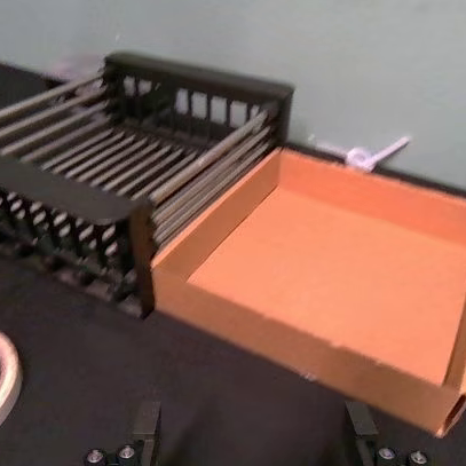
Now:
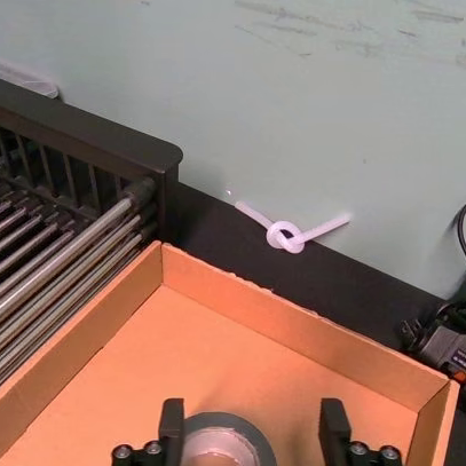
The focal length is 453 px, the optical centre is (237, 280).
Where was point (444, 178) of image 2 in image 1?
out of view
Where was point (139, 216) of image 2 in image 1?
[267, 129]
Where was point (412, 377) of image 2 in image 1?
out of view
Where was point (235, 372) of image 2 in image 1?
[340, 232]
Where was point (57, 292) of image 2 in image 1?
[228, 164]
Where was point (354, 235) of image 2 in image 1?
[412, 152]
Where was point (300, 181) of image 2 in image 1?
[370, 115]
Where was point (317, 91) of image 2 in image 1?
[384, 42]
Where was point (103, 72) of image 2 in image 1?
[215, 55]
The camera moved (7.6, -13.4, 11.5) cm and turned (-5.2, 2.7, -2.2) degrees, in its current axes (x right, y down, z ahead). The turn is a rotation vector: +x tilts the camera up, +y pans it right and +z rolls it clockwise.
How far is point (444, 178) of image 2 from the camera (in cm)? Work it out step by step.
Match in image 1: out of view, so can't triangulate
Estimated depth ≈ 28.3 cm
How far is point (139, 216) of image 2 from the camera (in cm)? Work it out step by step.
Match in image 1: (267, 129)
Lens distortion: small
Corrected for the turn = (267, 129) rotated by (5.2, -2.7, 2.2) degrees = (253, 83)
Parallax in y = 83 - 216 = -133 px
Pixels from centre = 83 - 280 = -197 px
Depth = (focal length · move down - pixels from centre · move ahead) / parallax = (453 · (-13.4) - (-197) · 11.5) / (-133) = (-6070.2 - (-2265.5)) / (-133) = -3804.7 / (-133) = 28.6 cm
